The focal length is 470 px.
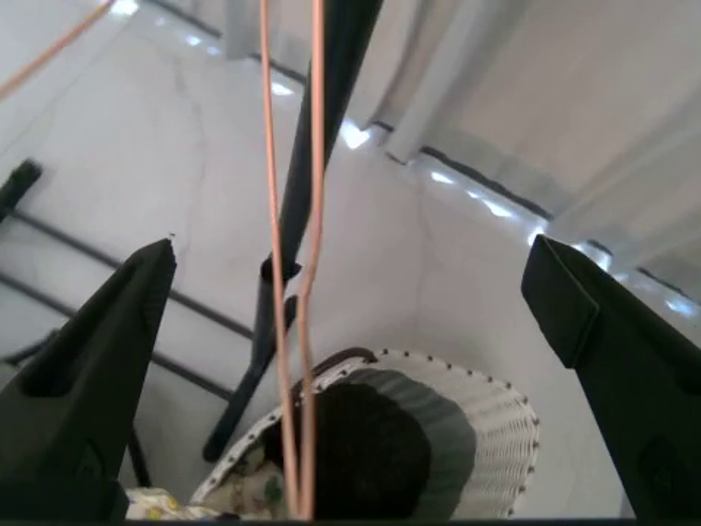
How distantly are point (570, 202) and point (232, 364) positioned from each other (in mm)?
953

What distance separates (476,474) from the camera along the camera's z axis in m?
0.79

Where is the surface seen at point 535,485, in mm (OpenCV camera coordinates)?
(432, 525, 1140)

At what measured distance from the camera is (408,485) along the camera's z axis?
0.96m

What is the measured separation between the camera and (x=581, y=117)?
108.7 centimetres

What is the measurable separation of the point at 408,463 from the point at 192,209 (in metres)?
0.78

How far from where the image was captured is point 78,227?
108.3 centimetres

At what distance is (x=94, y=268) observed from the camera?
1.06 metres

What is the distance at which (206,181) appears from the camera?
1199 mm

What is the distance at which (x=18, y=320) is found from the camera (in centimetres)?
98.6

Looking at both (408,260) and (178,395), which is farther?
(408,260)

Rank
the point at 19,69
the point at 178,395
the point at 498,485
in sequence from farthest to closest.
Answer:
the point at 19,69
the point at 178,395
the point at 498,485

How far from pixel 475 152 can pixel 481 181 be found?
0.09 metres

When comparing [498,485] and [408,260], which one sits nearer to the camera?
[498,485]

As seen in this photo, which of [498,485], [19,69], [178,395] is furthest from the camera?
[19,69]

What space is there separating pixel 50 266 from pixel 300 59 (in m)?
0.84

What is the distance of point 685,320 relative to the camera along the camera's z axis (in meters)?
1.39

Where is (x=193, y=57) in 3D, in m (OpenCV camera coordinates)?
(-0.450, -0.586, 1.309)

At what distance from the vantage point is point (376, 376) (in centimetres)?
88.8

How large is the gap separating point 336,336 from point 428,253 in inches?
13.39

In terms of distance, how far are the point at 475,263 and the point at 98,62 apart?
116.9 centimetres

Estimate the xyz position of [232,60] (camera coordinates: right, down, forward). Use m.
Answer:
(-0.338, -0.579, 1.321)

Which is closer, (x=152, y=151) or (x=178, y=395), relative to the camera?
(x=178, y=395)
